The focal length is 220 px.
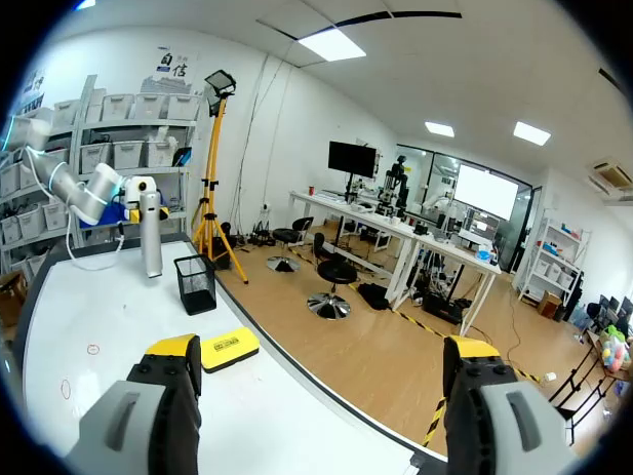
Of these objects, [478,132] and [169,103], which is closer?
[169,103]

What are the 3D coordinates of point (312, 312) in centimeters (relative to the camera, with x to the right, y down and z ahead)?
(-3.5, 60.6, 168.2)

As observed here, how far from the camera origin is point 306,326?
1502mm

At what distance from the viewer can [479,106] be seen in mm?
2033

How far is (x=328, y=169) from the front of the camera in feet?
12.44

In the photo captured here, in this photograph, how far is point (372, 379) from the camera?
110.2 centimetres

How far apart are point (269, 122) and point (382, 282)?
253.1cm

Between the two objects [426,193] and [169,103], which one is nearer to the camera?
[169,103]

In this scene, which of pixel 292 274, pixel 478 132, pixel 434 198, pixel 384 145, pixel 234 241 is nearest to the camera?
pixel 292 274

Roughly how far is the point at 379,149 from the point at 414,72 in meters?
2.84

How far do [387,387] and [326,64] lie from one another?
363.6 centimetres

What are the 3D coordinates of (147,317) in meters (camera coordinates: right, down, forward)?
(-0.349, 0.159, 0.320)

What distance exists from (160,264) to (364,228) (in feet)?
12.36

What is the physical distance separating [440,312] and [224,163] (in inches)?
116.37

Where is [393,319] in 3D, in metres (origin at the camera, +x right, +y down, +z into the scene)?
(0.682, 0.726, 1.737)

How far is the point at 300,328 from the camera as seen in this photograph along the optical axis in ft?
4.84

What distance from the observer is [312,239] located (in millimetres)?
3334

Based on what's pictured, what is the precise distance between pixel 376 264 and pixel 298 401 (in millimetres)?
2748

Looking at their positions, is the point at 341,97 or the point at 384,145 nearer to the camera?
the point at 341,97

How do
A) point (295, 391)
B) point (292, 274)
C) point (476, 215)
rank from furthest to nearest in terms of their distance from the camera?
point (292, 274) → point (476, 215) → point (295, 391)

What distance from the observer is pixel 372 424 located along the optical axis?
224mm

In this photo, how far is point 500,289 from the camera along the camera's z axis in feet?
9.11

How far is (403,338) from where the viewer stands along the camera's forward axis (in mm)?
1507
